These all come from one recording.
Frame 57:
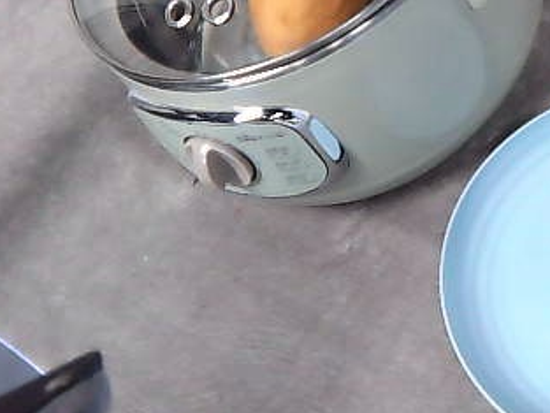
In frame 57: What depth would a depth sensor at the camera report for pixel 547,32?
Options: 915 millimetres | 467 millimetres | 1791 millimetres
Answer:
467 millimetres
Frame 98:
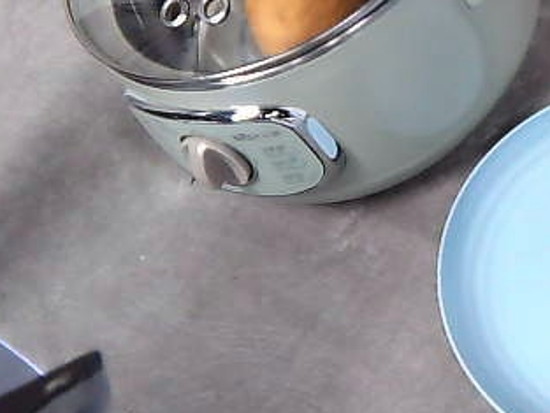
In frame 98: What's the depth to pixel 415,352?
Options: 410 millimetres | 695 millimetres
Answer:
410 millimetres
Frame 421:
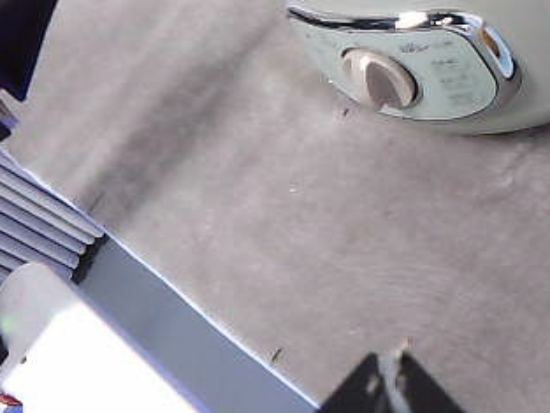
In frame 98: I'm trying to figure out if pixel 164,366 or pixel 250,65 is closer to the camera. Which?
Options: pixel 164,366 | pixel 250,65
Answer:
pixel 250,65
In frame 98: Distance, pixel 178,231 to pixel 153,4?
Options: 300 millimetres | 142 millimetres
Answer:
142 millimetres
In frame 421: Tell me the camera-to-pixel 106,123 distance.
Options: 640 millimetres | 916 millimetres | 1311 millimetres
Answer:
640 millimetres
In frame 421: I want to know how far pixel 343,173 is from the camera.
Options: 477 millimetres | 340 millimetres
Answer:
477 millimetres
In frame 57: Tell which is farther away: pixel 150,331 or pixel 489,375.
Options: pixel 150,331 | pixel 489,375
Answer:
pixel 150,331
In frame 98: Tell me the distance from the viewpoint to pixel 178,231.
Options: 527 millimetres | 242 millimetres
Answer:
527 millimetres
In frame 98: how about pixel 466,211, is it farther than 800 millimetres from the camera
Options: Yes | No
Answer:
No
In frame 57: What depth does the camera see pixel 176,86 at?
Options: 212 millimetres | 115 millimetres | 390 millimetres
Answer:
390 millimetres
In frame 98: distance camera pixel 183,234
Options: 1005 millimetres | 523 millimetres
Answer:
523 millimetres
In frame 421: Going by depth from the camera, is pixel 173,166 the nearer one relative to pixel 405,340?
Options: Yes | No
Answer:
No
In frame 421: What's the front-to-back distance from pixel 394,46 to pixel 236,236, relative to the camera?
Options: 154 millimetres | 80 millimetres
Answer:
154 millimetres
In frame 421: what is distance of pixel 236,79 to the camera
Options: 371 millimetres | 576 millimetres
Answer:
576 millimetres
